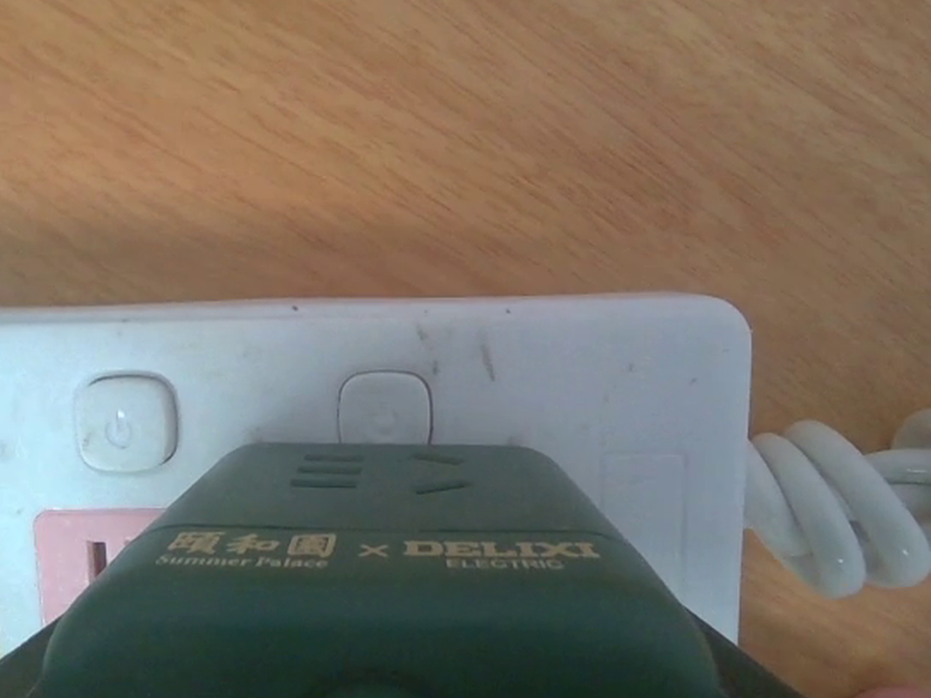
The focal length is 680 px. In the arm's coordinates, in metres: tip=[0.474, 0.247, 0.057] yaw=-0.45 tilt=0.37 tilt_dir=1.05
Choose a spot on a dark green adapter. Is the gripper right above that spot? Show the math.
Dark green adapter: pixel (343, 611)
Where the gripper would land: (377, 506)
Offset right in the image ≈ -0.005 m
Offset up in the image ≈ 0.017 m (measured in the arm's xy plane; from this camera angle, the point appears below the landing spot)
Image right, in the arm's axes = (cos(yaw), sin(yaw)) = (cos(-0.45), sin(-0.45)) = (0.900, -0.435)
Image up, in the arm's axes = (-sin(yaw), cos(yaw)) = (0.435, 0.900)
Move = offset right * image right + offset up * image up = -0.005 * (0.900, -0.435) + 0.017 * (0.435, 0.900) = (0.003, 0.017) m
Goal = tip + move = (0.474, 0.247) + (0.003, 0.017) = (0.477, 0.264) m
Length of the move = sqrt(0.003^2 + 0.017^2) = 0.017 m
Lined up (within 0.02 m)? 0.017 < 0.02, so yes
